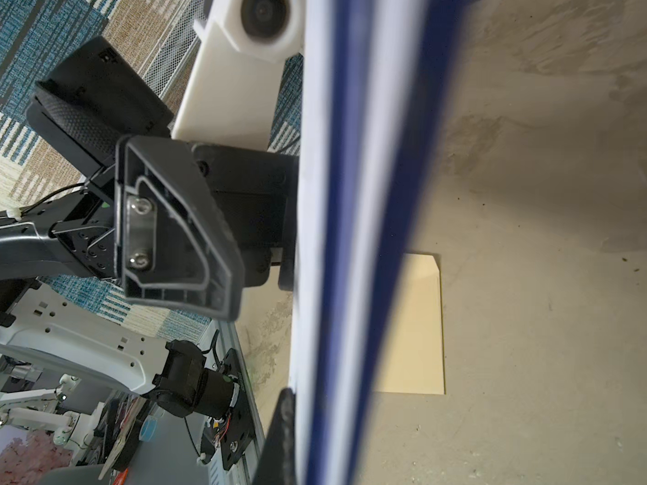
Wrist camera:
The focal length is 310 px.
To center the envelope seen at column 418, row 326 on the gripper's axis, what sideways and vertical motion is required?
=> Right 12.5 centimetres; down 14.0 centimetres
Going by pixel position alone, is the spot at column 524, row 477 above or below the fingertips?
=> Below
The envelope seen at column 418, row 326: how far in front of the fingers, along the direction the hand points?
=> 18.0 centimetres
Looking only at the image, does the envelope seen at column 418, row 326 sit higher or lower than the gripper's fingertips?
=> Higher
